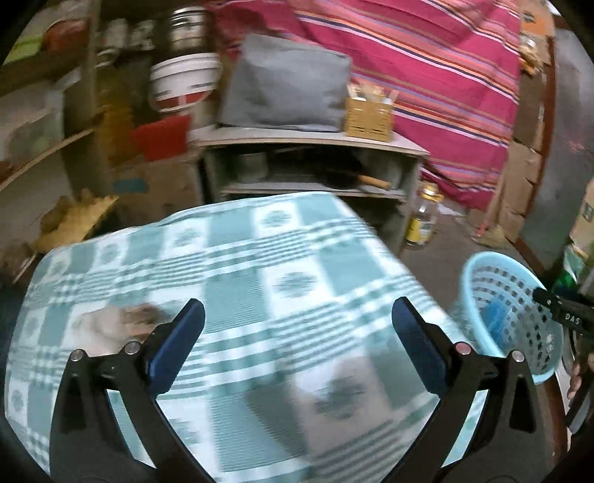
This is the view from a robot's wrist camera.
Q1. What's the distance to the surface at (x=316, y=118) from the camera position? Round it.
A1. 71 centimeters

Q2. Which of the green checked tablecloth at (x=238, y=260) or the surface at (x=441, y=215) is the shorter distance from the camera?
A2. The green checked tablecloth at (x=238, y=260)

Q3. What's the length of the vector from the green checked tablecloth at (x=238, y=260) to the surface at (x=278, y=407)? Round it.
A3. 21 centimeters

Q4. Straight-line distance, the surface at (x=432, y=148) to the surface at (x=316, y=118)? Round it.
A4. 72 centimeters

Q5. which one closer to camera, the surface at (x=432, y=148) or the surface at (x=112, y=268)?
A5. The surface at (x=112, y=268)

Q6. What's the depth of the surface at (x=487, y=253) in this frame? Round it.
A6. 30 centimeters

